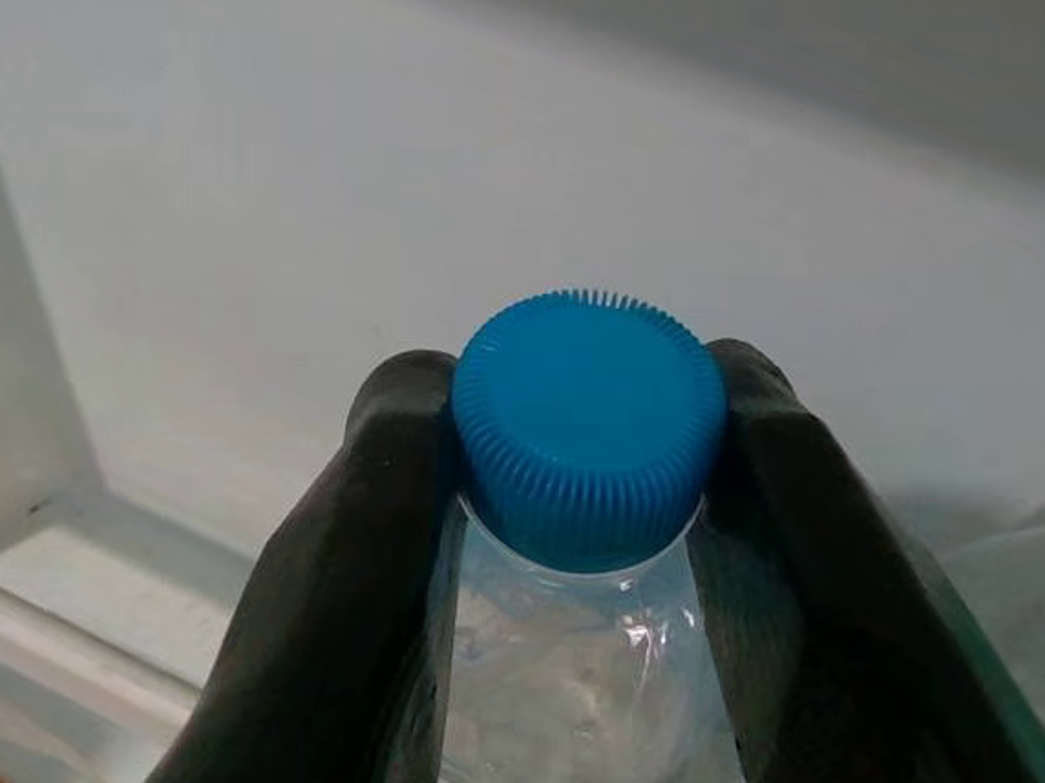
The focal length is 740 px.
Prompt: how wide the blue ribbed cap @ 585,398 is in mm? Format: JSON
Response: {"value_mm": 27}

